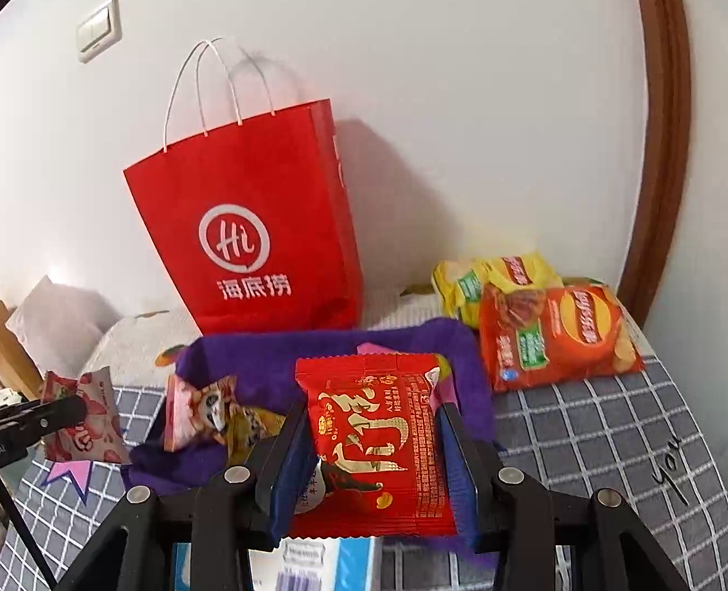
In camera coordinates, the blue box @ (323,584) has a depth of 151 millimeters.
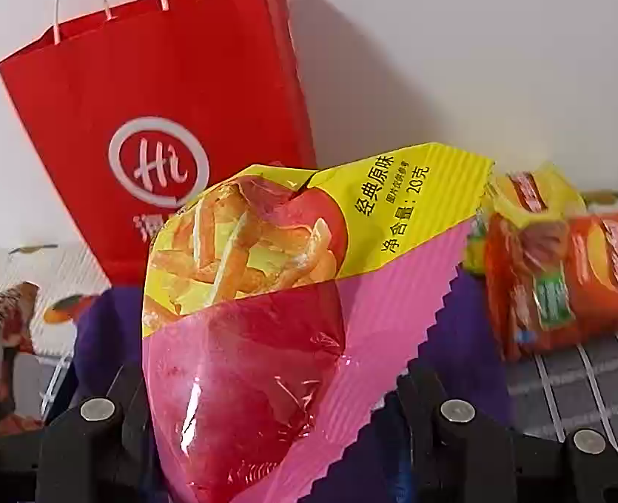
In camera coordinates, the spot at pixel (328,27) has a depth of 384 millimeters.
